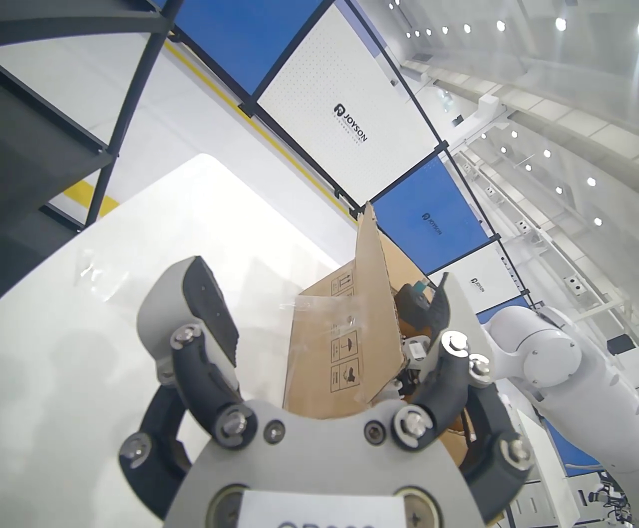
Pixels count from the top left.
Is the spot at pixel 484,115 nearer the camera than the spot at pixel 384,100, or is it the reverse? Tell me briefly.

The spot at pixel 384,100, it seems.

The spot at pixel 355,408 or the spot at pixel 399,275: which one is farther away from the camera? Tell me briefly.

the spot at pixel 399,275

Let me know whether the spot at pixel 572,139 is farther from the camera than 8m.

no

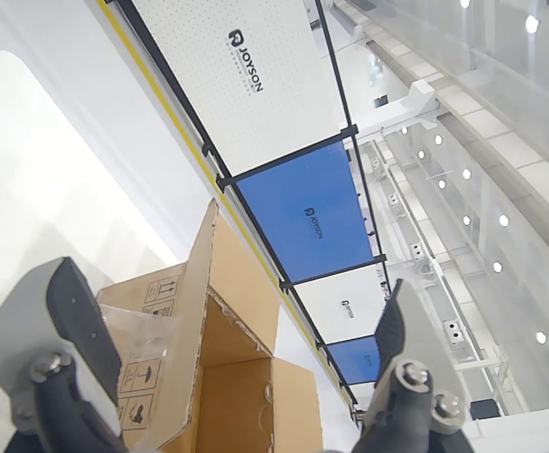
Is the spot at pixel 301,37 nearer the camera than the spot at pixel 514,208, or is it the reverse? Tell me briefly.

The spot at pixel 301,37, it seems.

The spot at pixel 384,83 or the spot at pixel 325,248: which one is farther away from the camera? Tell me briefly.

the spot at pixel 384,83

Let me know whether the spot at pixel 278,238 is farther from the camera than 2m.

yes

